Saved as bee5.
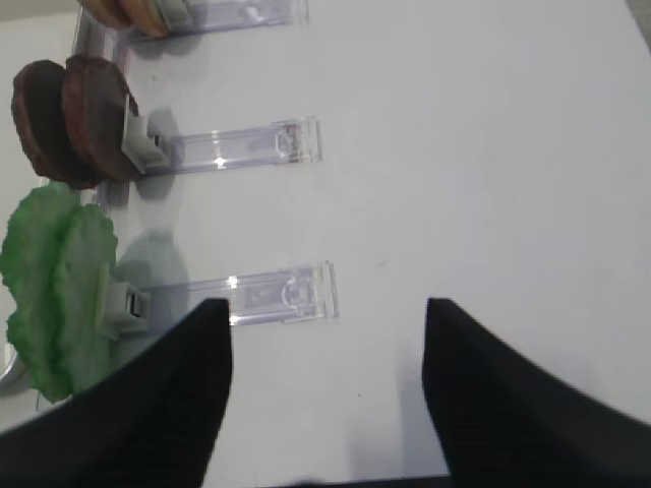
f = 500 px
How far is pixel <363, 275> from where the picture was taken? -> 33.9 cm
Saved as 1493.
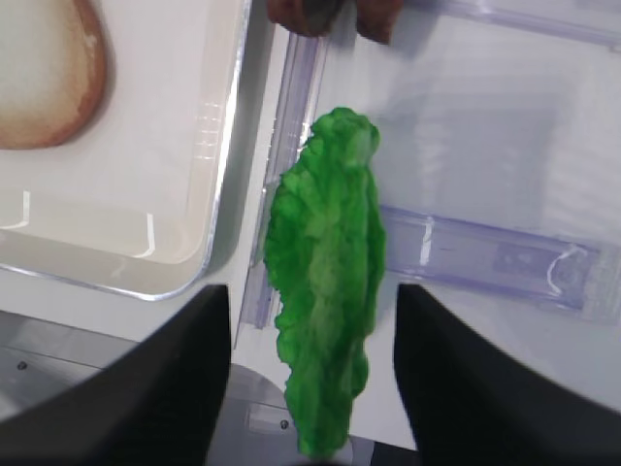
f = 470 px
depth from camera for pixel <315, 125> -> 18.5 cm
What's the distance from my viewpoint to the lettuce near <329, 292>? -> 14.8 cm
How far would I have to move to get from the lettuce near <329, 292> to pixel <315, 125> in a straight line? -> 7.0 cm
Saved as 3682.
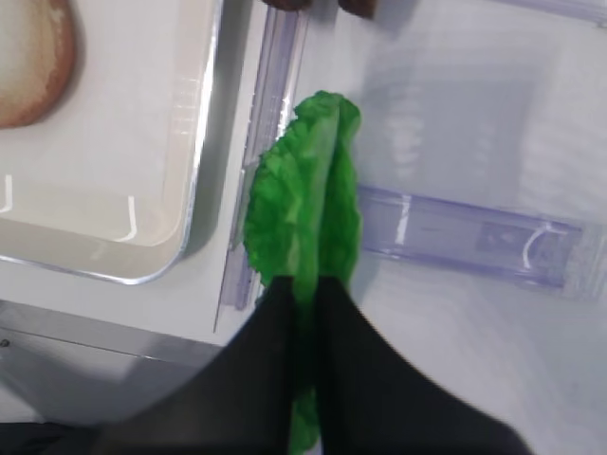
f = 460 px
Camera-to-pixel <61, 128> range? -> 22.8 cm
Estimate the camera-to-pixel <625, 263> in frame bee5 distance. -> 32.6 cm
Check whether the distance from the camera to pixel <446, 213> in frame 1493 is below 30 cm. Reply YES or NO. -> YES
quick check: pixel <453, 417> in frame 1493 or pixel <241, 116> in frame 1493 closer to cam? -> pixel <453, 417> in frame 1493
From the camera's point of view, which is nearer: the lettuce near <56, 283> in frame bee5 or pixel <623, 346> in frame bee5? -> the lettuce near <56, 283> in frame bee5
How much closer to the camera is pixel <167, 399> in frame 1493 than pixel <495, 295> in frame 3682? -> 16.2 cm
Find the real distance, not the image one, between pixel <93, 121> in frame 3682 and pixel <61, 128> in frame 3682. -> 1.7 cm
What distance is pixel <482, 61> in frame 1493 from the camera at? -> 22.2 cm
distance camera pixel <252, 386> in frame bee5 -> 31.5 cm
